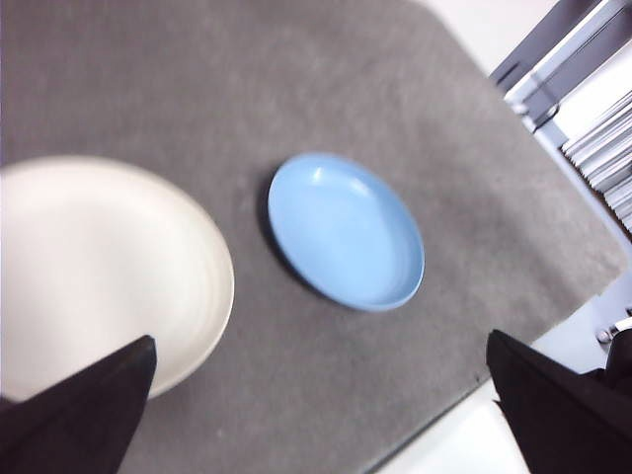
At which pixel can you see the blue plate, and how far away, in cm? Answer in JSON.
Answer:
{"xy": [346, 230], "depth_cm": 51.2}

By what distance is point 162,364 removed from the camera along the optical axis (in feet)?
1.085

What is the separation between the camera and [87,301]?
334 mm

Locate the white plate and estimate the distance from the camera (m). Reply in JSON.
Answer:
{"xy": [100, 267], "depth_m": 0.353}

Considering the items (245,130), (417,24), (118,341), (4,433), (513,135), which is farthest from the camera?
(417,24)

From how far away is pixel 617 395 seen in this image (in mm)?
85

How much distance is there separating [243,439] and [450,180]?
511mm

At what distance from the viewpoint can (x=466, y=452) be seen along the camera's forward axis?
17.19 inches

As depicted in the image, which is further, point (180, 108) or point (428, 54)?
point (428, 54)

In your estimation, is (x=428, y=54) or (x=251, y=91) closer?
(x=251, y=91)

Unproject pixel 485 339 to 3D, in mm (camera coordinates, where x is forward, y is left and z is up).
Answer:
(545, -196, -123)

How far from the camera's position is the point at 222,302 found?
0.369m

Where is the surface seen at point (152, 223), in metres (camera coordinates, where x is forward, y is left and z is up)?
(0.392, 0.149, 0.012)

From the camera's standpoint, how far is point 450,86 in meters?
0.906

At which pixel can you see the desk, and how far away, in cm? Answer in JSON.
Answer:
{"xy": [197, 80], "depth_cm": 52.7}

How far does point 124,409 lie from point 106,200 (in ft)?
1.030

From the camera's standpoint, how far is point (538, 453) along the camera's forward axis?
3.87 inches

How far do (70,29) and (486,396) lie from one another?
0.592 meters

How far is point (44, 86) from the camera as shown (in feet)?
1.367

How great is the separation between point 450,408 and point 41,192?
42.3cm
